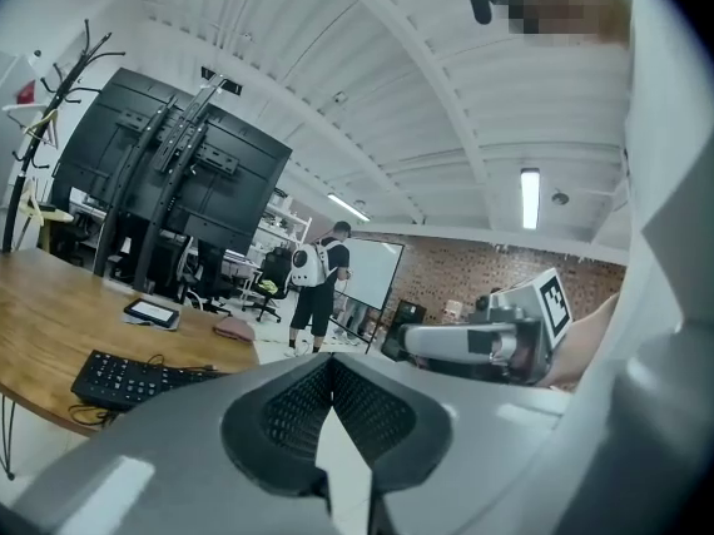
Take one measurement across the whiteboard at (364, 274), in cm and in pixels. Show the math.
Actual size: about 84.6 cm
Endpoints: (358, 299), (374, 241)
Size in the image = sqrt((374 - 358)^2 + (299 - 241)^2) = 60 px
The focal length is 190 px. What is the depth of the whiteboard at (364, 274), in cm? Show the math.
Depth = focal length * actual size / size in the image = 190 * 84.6 / 60 = 267.9 cm
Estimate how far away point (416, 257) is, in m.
3.621
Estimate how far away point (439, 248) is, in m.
3.344
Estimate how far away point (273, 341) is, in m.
2.182
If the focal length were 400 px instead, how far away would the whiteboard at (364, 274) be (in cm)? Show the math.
Depth = focal length * actual size / size in the image = 400 * 84.6 / 60 = 564.0 cm
